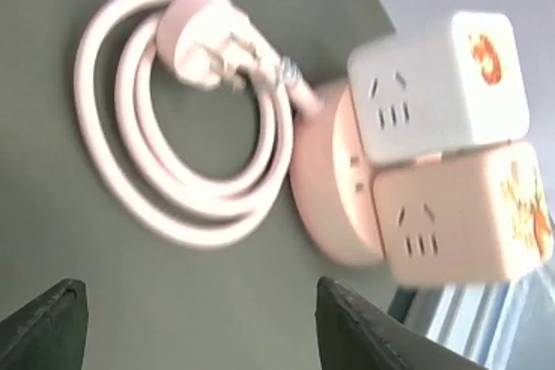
Should a gripper that must stay clear of the white cube adapter near x=444, y=89 avoid moving right from the coil, as seen by the camera?
Answer:
yes
Would choosing the coil be an error if the request was for whichever of the coil and the peach cube adapter near x=467, y=211 is further right in the image?
Answer:
yes
If the photo were mistakenly rotated 180 degrees and then flipped top-to-bottom, which side of centre would the peach cube adapter near x=467, y=211 be on, left or right?
Answer:
left
